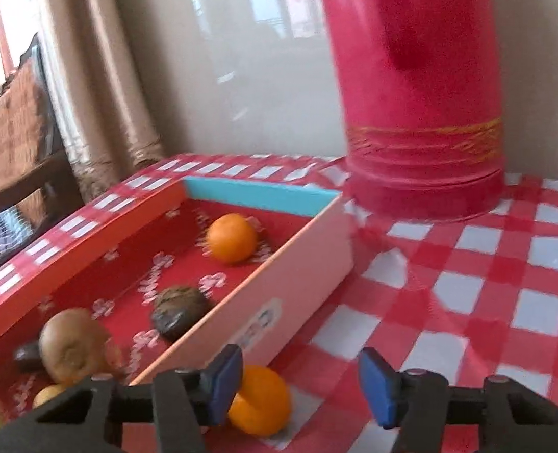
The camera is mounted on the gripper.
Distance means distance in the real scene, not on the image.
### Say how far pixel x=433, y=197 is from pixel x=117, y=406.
275mm.

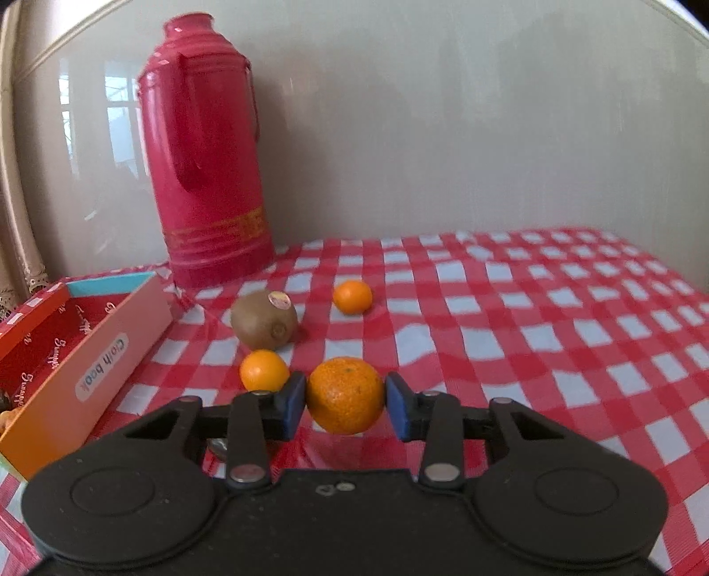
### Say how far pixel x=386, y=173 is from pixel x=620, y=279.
368mm.

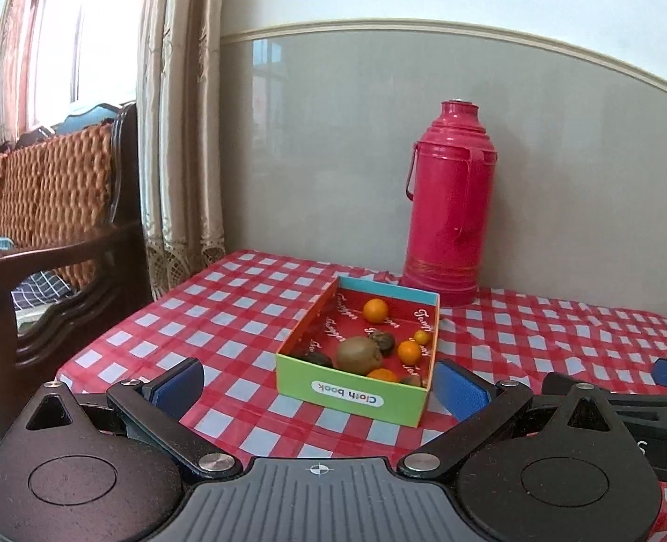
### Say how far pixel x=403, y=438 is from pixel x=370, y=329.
219mm.

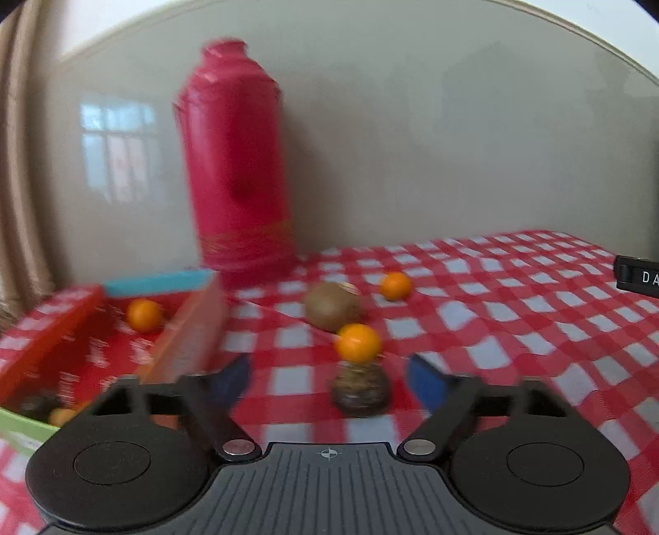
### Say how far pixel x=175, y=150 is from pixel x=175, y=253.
203mm.

